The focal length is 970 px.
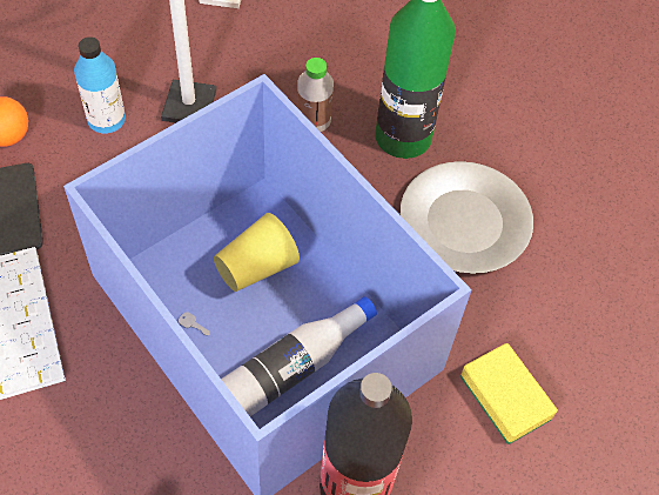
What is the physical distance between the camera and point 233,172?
1.373m

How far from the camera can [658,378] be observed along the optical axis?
51.47 inches

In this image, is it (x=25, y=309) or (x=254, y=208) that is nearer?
(x=25, y=309)

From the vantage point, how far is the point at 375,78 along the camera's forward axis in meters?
1.557

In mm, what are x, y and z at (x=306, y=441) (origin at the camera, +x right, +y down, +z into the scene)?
(-27, 224, 1123)

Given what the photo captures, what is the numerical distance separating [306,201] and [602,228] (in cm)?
43.5

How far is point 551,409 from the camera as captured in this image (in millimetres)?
1242

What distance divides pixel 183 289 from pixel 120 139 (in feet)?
0.938

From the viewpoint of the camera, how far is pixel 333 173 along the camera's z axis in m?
1.231

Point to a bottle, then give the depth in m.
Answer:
(415, 72), 1.311 m

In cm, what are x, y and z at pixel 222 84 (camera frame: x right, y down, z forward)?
(-17.0, -26.0, 153.8)

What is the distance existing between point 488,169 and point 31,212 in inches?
26.49

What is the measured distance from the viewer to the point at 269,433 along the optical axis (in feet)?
3.321

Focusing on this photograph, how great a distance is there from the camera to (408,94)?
135.2 centimetres

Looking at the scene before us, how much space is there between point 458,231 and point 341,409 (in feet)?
1.611

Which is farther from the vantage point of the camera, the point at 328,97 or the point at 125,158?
the point at 328,97

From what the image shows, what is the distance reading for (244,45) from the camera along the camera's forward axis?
158.3 cm
